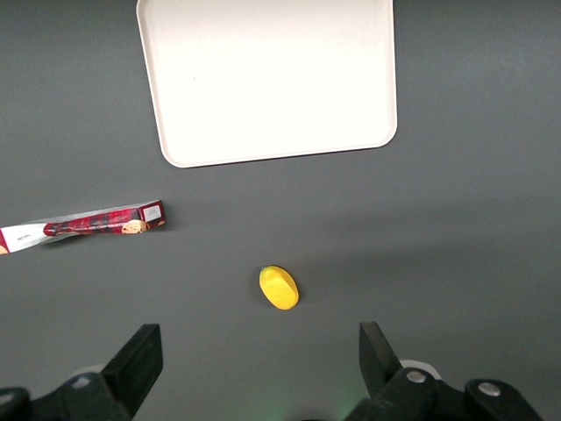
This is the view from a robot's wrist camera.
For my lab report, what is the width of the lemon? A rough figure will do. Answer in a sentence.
The true width of the lemon is 5 cm.
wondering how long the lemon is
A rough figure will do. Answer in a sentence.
The true length of the lemon, not its pixel size, is 8 cm.
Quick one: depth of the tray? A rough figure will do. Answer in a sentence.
Along the camera's viewing axis, the tray is 53 cm out.
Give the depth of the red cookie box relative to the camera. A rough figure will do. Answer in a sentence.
The red cookie box sits 51 cm from the camera.
